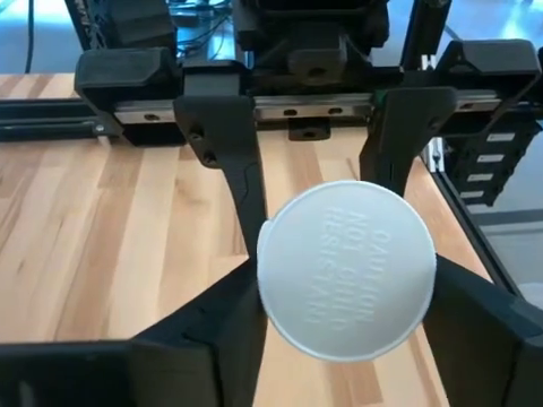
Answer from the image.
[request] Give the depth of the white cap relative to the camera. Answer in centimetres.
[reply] 9.1 cm
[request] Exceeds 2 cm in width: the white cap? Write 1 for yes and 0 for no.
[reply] 1
